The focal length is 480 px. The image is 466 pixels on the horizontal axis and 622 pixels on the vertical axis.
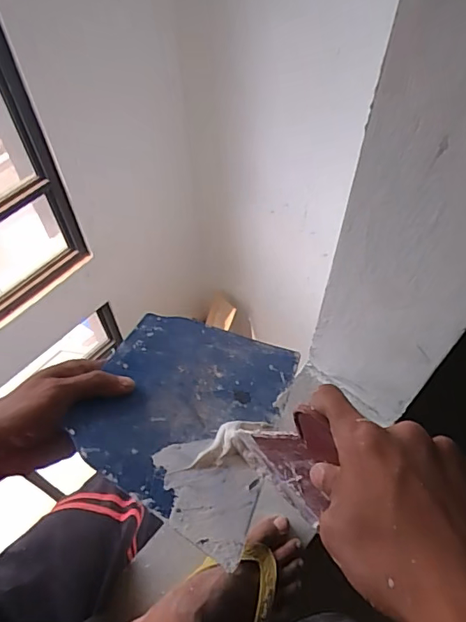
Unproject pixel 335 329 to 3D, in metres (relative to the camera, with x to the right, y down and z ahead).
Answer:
(0.119, 0.022, 0.563)

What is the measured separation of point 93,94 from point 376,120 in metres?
0.954

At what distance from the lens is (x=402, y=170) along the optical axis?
363 millimetres

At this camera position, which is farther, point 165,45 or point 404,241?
point 165,45

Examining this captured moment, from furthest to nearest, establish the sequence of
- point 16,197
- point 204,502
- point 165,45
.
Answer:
1. point 16,197
2. point 165,45
3. point 204,502

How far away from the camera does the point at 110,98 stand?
1.112 metres

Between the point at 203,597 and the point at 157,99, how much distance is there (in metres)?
0.956

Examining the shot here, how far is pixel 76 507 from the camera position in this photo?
60.5 cm

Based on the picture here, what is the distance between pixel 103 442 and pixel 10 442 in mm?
62

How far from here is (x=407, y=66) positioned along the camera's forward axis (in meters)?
0.317

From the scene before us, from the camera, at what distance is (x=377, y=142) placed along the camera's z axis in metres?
0.364

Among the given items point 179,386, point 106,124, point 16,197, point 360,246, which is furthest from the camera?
point 16,197

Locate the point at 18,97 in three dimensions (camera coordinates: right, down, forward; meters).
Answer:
(-0.585, -0.581, 1.318)

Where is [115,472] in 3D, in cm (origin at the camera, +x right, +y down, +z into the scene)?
(-7.6, 10.5, 31.4)

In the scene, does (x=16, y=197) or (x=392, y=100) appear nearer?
(x=392, y=100)

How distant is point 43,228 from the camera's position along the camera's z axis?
6.589 feet

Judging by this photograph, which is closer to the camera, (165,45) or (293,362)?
(293,362)

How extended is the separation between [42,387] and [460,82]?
33.6 centimetres

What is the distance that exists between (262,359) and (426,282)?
158mm

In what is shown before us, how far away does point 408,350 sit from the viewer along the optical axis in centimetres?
50.0

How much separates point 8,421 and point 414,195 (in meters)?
0.334

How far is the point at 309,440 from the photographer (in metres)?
0.275

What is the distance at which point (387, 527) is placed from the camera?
0.202 meters
